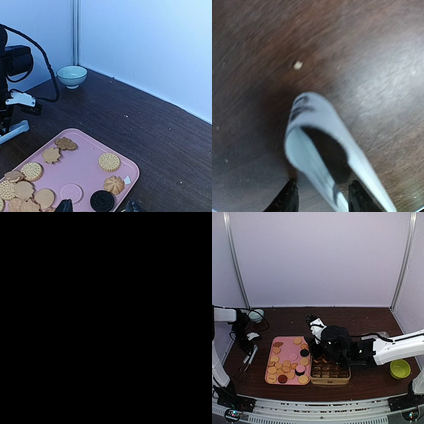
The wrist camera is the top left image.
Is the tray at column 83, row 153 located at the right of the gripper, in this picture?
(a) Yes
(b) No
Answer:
b
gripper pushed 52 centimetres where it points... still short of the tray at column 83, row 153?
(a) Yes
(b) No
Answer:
b
